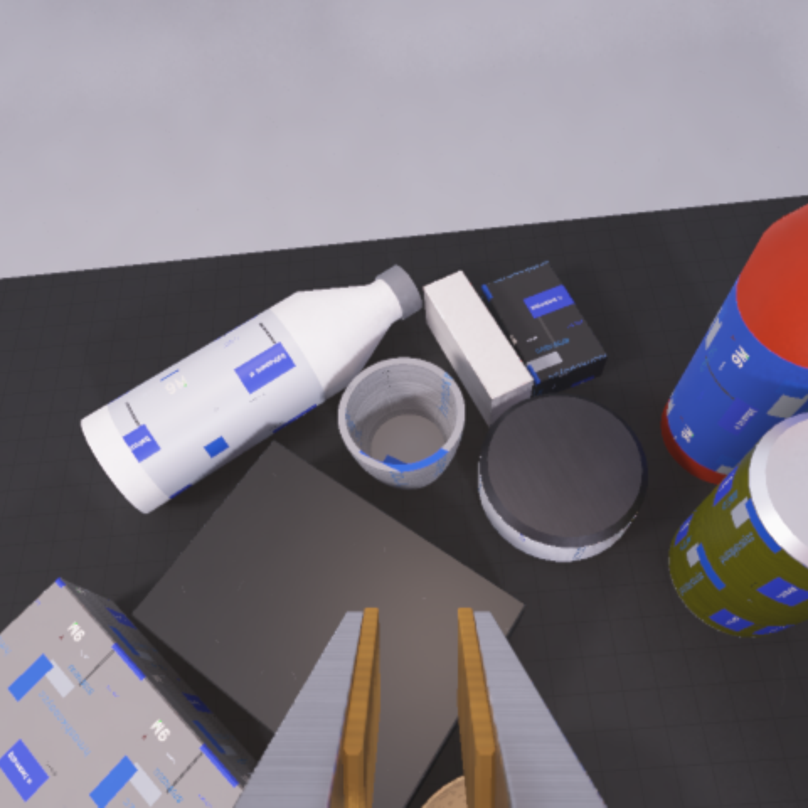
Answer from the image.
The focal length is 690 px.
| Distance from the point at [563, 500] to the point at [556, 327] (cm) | 11 |
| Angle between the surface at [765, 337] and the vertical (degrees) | 0 |
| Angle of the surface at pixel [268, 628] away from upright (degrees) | 90 |
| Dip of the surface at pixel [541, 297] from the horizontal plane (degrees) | 0 |
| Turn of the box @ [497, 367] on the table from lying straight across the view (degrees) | 65 |
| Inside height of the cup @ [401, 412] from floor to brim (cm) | 5 |
